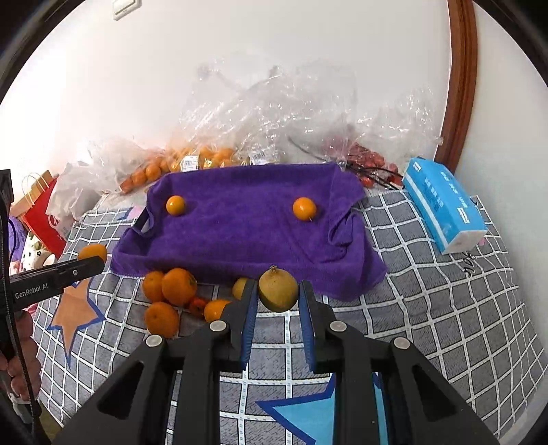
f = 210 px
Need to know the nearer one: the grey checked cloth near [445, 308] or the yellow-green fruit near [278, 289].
yellow-green fruit

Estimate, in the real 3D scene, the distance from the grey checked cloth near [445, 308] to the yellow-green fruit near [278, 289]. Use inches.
8.6

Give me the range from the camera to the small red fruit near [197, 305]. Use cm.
20.9

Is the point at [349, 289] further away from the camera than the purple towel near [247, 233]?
no

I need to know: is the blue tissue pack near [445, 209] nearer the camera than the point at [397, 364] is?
no

